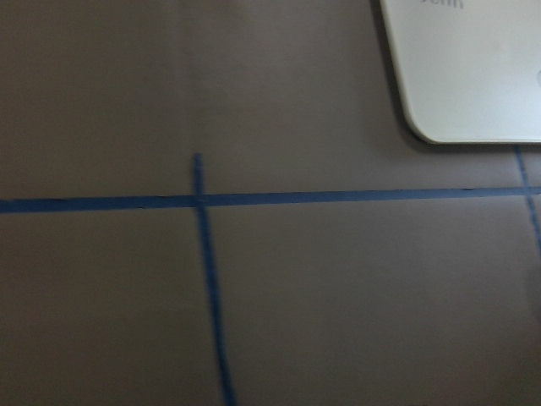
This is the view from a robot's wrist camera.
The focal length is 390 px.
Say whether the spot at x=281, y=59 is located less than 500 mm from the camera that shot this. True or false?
True.

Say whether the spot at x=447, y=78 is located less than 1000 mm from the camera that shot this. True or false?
True.

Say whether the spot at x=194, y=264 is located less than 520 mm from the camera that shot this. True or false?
True.

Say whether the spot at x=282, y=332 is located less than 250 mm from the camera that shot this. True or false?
False.

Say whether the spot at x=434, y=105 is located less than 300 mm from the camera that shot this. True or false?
False.

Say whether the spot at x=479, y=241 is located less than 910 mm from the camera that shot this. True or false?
True.

